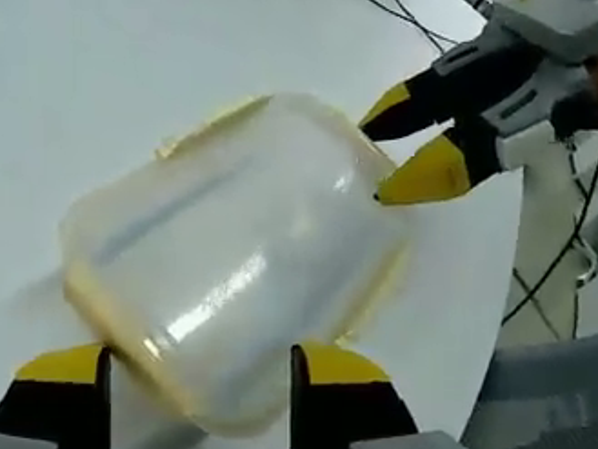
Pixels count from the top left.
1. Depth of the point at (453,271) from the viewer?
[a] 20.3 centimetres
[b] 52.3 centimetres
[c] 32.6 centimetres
[c] 32.6 centimetres
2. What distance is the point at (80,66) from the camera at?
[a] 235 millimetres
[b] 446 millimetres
[a] 235 millimetres
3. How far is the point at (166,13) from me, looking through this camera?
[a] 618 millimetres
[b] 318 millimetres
[b] 318 millimetres
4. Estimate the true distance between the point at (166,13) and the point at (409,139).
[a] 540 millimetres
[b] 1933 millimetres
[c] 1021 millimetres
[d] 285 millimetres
[d] 285 millimetres
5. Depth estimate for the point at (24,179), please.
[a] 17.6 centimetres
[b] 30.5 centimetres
[a] 17.6 centimetres
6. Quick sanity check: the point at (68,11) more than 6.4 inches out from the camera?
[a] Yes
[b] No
[a] Yes
